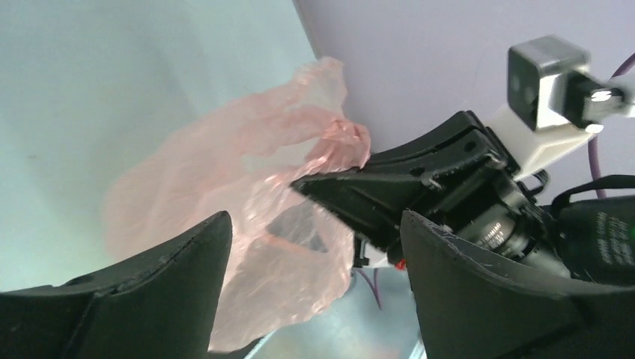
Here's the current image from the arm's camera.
<question>Is it the case that the surface at <431, 333> lies farther from the camera than the surface at <478, 224>? Write 1 for yes and 0 for no.</question>
<answer>0</answer>
<question>camera to the surface at <92, 146> distance pls
Round it. Answer in a sentence.</question>
<answer>The surface at <92, 146> sits about 0.40 metres away.</answer>
<question>Estimate the real-world distance between the surface at <174, 330> and the surface at <237, 224>. Round it. Tell me briefly.</question>
<answer>Just about 0.15 metres.</answer>
<question>What margin of depth does the surface at <108, 75> have over the surface at <174, 330>? Round it. Tell me briefly.</question>
<answer>Looks like 0.33 metres.</answer>
